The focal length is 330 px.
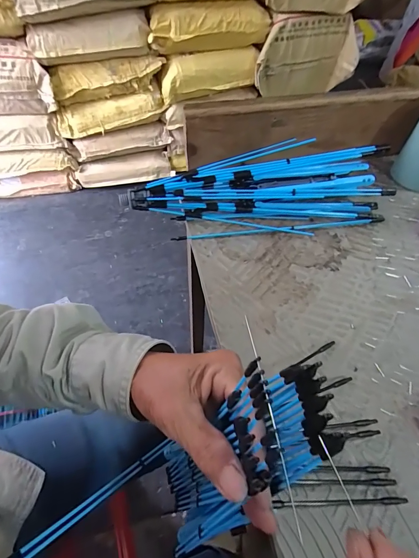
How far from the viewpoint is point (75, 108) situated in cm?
118.3

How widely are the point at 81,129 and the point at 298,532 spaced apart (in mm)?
1359

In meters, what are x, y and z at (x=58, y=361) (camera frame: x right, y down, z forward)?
(-0.114, 0.061, 0.255)

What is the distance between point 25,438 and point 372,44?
2.56m

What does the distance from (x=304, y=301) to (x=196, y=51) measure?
1.14m

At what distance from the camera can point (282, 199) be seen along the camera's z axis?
39.4 cm

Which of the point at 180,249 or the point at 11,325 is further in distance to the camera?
the point at 180,249

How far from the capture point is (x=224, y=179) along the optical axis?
0.39m

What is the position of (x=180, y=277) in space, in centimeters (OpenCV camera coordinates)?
(-10.7, -1.1, 123.9)

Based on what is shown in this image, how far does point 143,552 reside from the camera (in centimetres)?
80.3

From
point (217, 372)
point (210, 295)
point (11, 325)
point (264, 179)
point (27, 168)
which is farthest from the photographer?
point (27, 168)

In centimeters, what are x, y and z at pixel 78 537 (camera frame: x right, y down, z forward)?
(-31.0, 60.7, 82.1)

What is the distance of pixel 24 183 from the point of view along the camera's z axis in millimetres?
1342

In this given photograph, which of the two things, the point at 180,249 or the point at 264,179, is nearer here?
the point at 264,179

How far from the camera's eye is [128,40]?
102.6 centimetres

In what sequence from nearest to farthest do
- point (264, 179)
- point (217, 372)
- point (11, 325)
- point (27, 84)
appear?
point (217, 372) → point (11, 325) → point (264, 179) → point (27, 84)

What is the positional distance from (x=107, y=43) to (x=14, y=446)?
114.5 cm

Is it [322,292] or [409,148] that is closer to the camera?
[322,292]

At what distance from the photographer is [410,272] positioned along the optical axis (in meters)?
0.38

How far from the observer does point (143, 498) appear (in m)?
0.83

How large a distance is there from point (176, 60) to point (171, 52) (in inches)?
1.02

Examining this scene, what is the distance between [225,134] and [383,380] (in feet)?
1.04

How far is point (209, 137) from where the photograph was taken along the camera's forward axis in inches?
15.58
